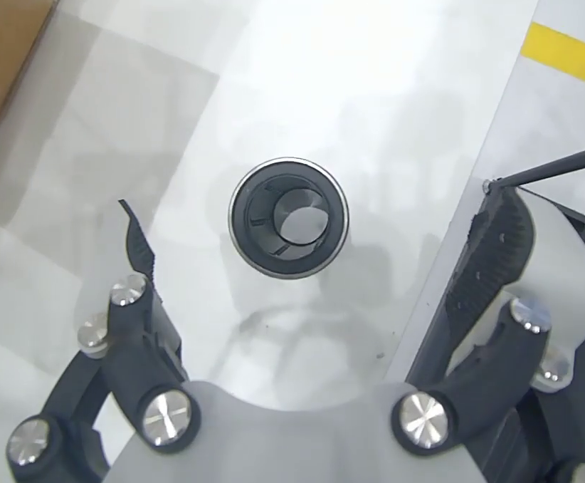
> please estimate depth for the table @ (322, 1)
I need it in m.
About 0.197 m
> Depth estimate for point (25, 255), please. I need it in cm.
About 23.7 cm
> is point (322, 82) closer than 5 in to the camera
Nope
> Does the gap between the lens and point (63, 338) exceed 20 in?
Nope
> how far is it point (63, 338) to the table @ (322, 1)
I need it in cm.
About 28.0 cm
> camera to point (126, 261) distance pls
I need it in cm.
About 9.5 cm
